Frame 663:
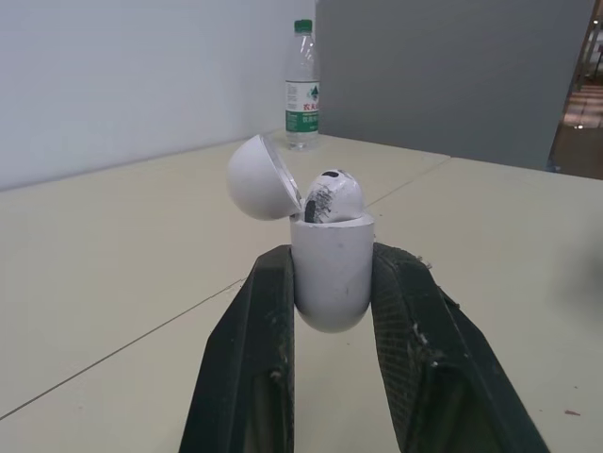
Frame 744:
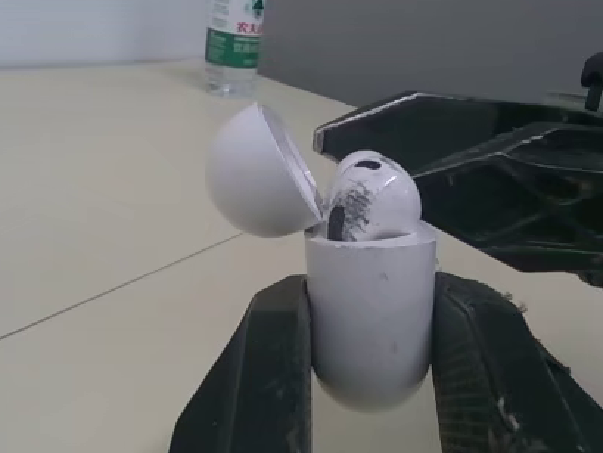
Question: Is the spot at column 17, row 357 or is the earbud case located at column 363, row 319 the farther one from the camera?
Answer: The spot at column 17, row 357

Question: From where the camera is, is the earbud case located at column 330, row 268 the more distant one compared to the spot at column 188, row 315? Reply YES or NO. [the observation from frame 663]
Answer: NO

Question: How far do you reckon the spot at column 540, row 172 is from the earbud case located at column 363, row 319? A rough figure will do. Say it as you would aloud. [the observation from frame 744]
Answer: Four centimetres

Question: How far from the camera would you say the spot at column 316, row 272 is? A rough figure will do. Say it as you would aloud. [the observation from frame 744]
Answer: Eight centimetres

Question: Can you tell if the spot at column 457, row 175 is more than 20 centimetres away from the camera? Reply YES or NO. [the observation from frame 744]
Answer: NO

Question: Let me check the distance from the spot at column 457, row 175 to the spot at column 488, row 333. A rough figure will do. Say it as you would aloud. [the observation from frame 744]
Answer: Three centimetres

